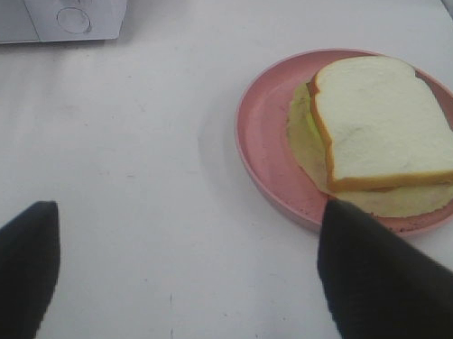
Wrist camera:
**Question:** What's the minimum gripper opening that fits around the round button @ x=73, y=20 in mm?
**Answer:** Approx. 35 mm

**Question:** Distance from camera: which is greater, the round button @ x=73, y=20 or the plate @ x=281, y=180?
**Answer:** The round button

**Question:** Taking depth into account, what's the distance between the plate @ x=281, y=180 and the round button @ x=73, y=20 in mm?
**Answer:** Approx. 284 mm

